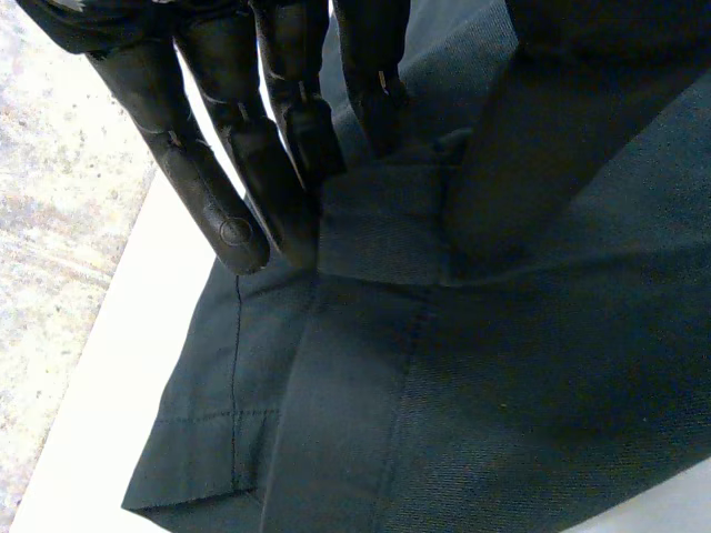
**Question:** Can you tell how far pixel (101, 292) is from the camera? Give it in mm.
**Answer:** 484 mm or so.

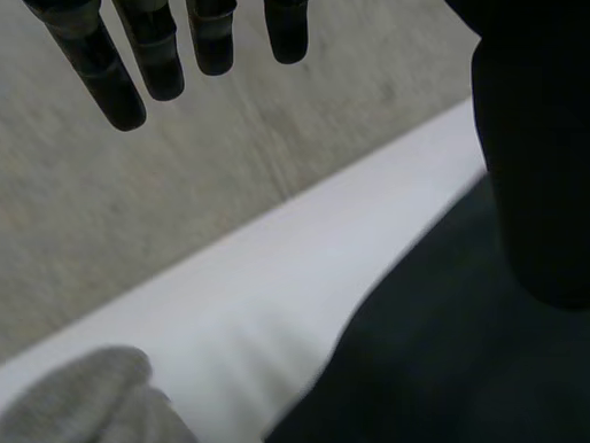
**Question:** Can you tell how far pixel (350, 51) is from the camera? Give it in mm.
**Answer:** 638 mm or so.

